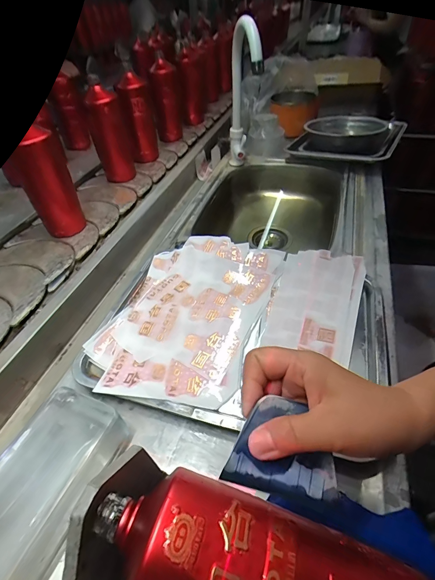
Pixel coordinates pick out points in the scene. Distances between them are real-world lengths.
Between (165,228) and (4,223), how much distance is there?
327 mm

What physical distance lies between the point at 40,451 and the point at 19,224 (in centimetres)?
49.8

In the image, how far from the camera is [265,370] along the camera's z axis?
9.03 inches

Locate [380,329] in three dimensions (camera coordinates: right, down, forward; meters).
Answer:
(0.214, 0.051, 0.406)

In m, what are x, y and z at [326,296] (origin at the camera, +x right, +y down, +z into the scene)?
(0.168, 0.010, 0.476)

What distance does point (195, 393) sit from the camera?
379 millimetres

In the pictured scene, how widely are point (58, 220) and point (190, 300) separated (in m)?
0.321

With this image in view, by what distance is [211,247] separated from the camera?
55.3cm

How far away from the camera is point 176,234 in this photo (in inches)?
24.94

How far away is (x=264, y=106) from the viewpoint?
0.916 m

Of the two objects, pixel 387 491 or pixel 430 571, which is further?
pixel 387 491

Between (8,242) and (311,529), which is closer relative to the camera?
(311,529)

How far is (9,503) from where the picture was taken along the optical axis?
0.921ft

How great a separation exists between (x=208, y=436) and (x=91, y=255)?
1.254 ft

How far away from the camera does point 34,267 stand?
1.802ft

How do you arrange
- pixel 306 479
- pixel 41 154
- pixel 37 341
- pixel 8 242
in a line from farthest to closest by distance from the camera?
pixel 8 242
pixel 41 154
pixel 37 341
pixel 306 479

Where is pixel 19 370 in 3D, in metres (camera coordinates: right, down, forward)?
(-0.268, 0.109, 0.419)

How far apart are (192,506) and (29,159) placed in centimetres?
55.9

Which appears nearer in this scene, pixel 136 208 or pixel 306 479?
pixel 306 479

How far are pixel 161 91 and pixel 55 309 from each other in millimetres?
694

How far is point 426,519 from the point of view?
349 mm

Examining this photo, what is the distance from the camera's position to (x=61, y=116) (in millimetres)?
881

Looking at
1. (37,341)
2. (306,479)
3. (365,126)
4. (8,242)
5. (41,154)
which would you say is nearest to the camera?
(306,479)
